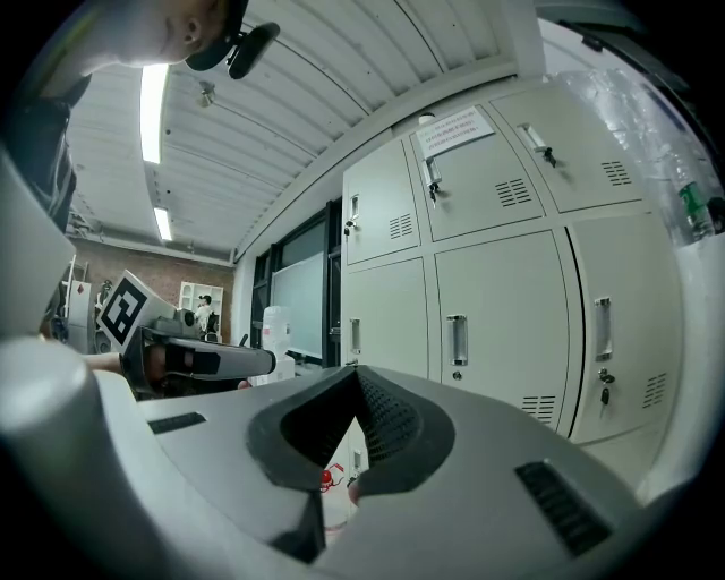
Is point (214, 249) less than 2 m out from the lens? Yes or no?
No
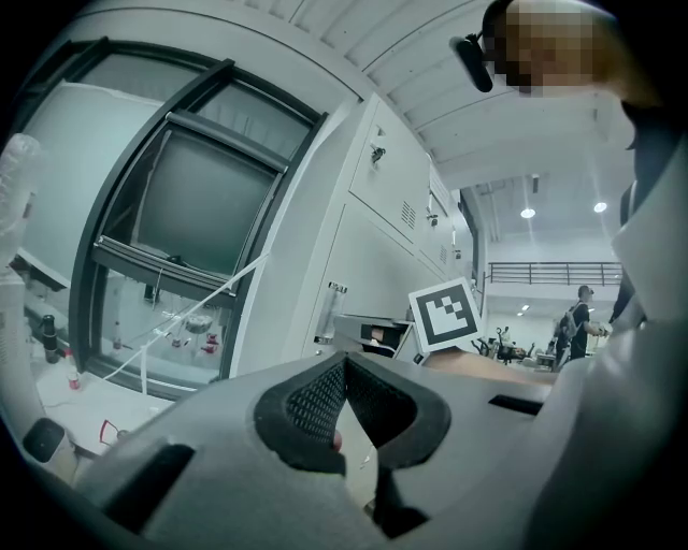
Is point (305, 122) less than 2 m out from the lens? Yes or no?
Yes
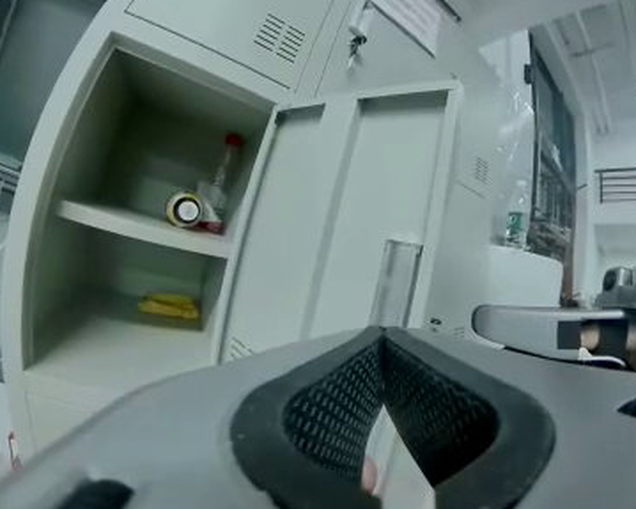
Is point (587, 148) less than 7.3 m out from the lens? Yes or no?
Yes
